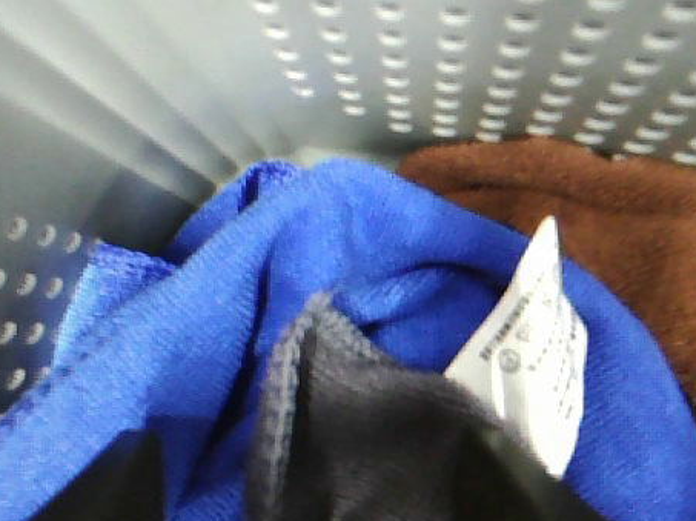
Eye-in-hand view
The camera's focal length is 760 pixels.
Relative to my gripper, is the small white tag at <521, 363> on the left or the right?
The answer is right.
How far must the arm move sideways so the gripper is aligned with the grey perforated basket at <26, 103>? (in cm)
About 4.6 centimeters left, I think.
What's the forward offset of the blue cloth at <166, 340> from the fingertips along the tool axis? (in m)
0.022 meters from the fingertips.
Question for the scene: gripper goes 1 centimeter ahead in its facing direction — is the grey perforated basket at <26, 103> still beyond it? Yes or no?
Yes
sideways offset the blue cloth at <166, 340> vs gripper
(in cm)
I'd say 2.5 centimeters left.
